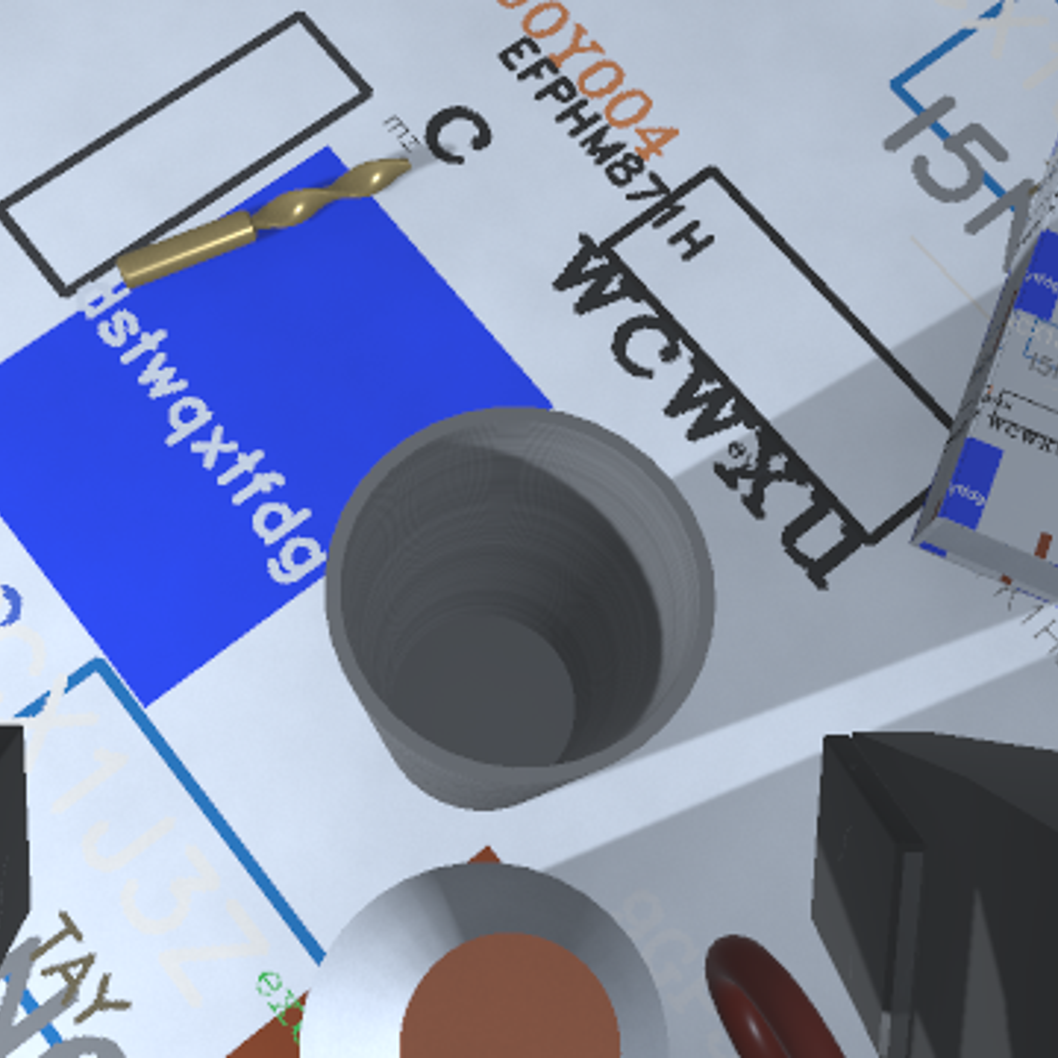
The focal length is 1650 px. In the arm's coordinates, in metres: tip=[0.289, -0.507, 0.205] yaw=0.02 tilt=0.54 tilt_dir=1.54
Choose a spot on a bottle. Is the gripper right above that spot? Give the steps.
Bottle: pixel (483, 977)
Spot straight below the gripper: (395, 938)
Offset right in the image ≈ 0.012 m
Offset up in the image ≈ -0.007 m
Image right, in the arm's axes = (cos(yaw), sin(yaw)) = (cos(0.02), sin(0.02)) = (1.000, 0.020)
Image up, in the arm's axes = (-sin(yaw), cos(yaw)) = (-0.020, 1.000)
Move = offset right · image right + offset up · image up = 0.012 · (1.000, 0.020) + (-0.007) · (-0.020, 1.000) = (0.012, -0.007) m
New position = tip + move = (0.289, -0.507) + (0.012, -0.007) = (0.301, -0.514) m
Distance to move = √(0.012² + (-0.007)²) = 0.014 m
Lined up (within 0.02 m)? 0.014 < 0.02, so yes
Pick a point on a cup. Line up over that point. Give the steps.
Cup: pixel (518, 603)
Spot straight below the gripper: (395, 938)
Offset right in the image ≈ 0.031 m
Offset up in the image ≈ 0.089 m
Image right, in the arm's axes = (cos(yaw), sin(yaw)) = (cos(0.02), sin(0.02)) = (1.000, 0.020)
Image up, in the arm's axes = (-sin(yaw), cos(yaw)) = (-0.020, 1.000)
Move = offset right · image right + offset up · image up = 0.031 · (1.000, 0.020) + 0.089 · (-0.020, 1.000) = (0.029, 0.090) m
New position = tip + move = (0.289, -0.507) + (0.029, 0.090) = (0.318, -0.417) m
Distance to move = √(0.029² + 0.090²) = 0.095 m
Lined up already (within 0.02 m)? 0.095 ≥ 0.02, so no
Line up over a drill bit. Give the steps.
Drill bit: pixel (245, 224)
Spot straight below the gripper: (395, 938)
Offset right in the image ≈ -0.042 m
Offset up in the image ≈ 0.194 m
Image right, in the arm's axes = (cos(yaw), sin(yaw)) = (cos(0.02), sin(0.02)) = (1.000, 0.020)
Image up, in the arm's axes = (-sin(yaw), cos(yaw)) = (-0.020, 1.000)
Move = offset right · image right + offset up · image up = -0.042 · (1.000, 0.020) + 0.194 · (-0.020, 1.000) = (-0.046, 0.193) m
New position = tip + move = (0.289, -0.507) + (-0.046, 0.193) = (0.243, -0.314) m
Distance to move = √((-0.046)² + 0.193²) = 0.198 m
Lined up already (within 0.02 m)? 0.198 ≥ 0.02, so no
